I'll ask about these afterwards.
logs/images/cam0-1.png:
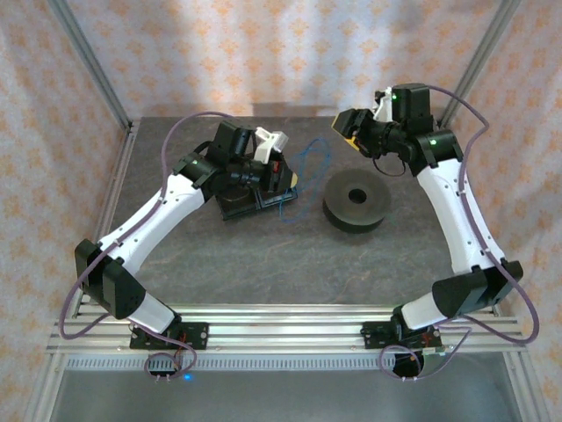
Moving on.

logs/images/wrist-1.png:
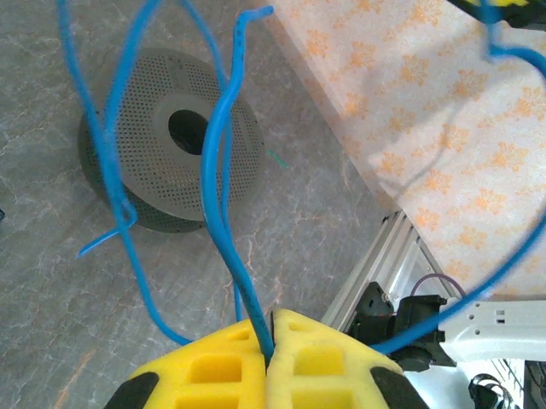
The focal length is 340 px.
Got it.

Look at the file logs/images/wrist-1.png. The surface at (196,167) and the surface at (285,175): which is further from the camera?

The surface at (285,175)

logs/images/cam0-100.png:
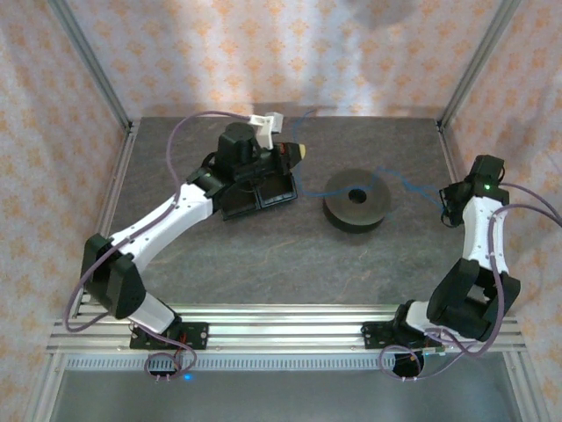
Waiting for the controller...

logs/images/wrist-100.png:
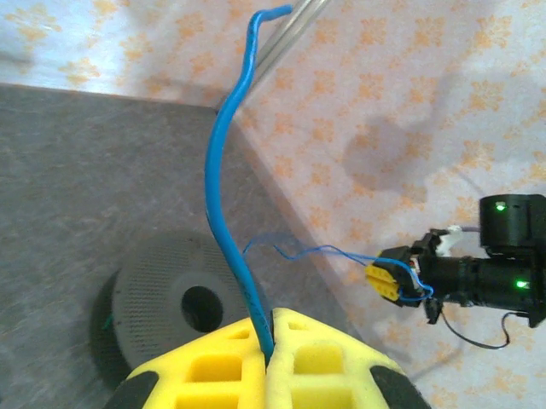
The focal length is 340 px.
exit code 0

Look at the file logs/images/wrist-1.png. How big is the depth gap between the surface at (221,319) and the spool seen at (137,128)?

Around 2.8 in

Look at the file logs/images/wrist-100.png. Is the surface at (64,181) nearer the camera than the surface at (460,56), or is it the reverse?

The surface at (64,181)

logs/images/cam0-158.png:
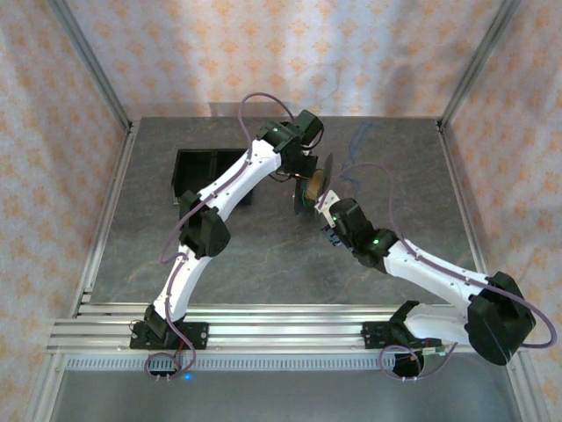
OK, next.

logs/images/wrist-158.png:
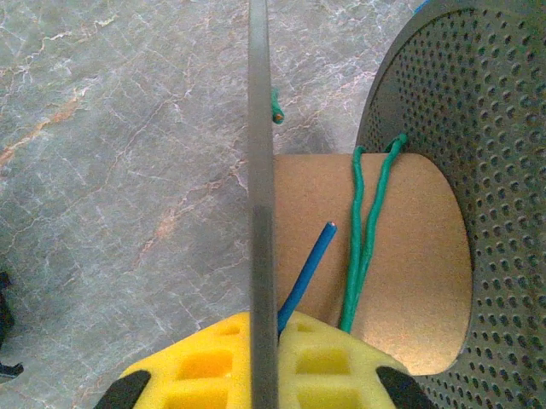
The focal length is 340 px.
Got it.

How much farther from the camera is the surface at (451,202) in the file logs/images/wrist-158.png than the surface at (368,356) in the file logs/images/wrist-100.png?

2.2 in

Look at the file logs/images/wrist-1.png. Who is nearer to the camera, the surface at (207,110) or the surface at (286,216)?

The surface at (207,110)

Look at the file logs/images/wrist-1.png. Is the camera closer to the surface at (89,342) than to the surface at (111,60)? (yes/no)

Yes

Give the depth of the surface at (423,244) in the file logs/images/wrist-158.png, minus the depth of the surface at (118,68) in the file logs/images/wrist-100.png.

-16.4 in

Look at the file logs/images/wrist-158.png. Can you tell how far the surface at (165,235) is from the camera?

Around 9.2 in

